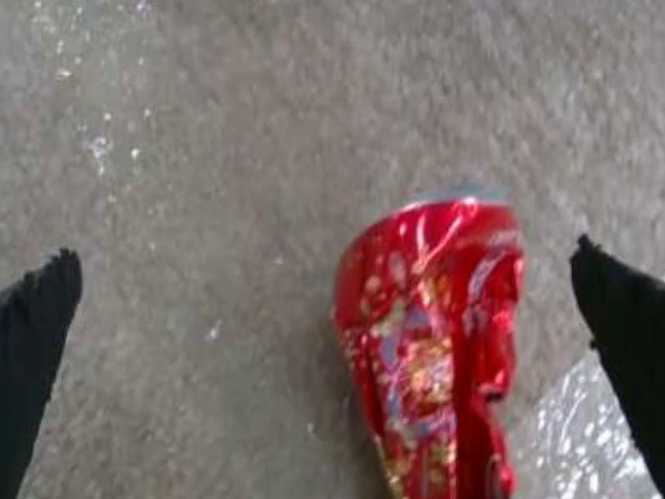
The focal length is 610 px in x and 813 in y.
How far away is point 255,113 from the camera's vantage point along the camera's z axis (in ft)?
0.740

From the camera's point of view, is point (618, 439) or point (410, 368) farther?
point (618, 439)

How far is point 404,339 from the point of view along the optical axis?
0.535 ft

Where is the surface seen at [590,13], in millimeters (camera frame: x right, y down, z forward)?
(118, -82, 294)

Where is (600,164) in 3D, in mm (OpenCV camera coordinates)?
(110, -26, 262)

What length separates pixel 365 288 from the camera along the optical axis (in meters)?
0.163

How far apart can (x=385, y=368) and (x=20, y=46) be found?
0.155 meters

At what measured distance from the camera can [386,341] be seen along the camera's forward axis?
0.534 ft

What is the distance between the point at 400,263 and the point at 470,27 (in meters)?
0.138

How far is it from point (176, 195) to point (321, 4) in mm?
92

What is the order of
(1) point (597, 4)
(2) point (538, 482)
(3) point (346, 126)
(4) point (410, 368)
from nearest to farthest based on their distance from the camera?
1. (4) point (410, 368)
2. (2) point (538, 482)
3. (3) point (346, 126)
4. (1) point (597, 4)

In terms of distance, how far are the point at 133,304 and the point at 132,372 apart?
17 mm

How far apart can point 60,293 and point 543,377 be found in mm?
169

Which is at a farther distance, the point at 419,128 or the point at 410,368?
the point at 419,128

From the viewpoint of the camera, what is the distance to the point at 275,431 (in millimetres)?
186

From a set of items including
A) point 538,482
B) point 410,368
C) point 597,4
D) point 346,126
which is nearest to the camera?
point 410,368

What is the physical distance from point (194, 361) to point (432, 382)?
2.90 inches

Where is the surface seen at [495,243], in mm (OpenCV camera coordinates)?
(46, -1, 180)

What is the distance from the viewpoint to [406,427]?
0.162 metres

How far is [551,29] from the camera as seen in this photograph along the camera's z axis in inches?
11.13

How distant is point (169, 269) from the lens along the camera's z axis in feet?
0.640

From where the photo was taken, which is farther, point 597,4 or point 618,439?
point 597,4

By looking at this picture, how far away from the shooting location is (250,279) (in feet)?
0.661
